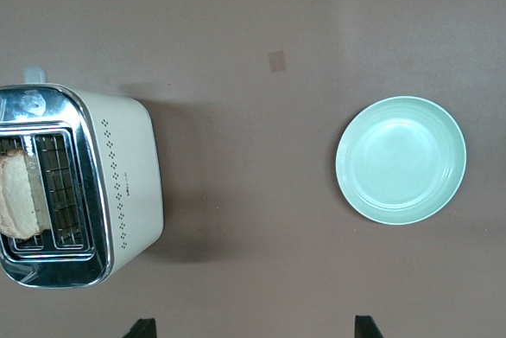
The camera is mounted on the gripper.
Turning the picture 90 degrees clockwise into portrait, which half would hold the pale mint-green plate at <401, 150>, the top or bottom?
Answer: Bottom
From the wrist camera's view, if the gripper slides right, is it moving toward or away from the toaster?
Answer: Away from
